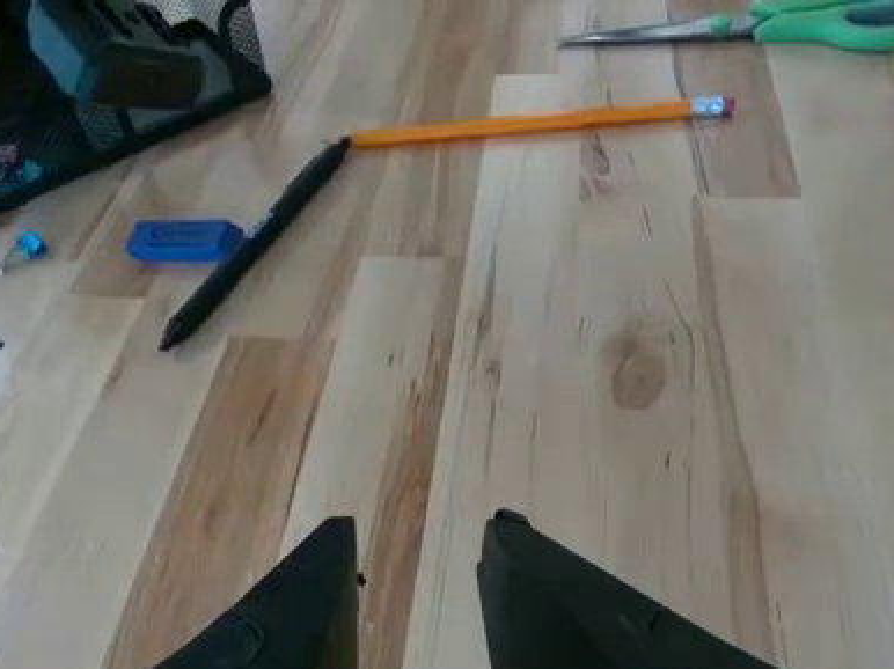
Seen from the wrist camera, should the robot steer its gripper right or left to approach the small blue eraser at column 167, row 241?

Left.

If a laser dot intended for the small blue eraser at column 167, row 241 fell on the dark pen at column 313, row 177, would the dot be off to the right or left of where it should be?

Right.

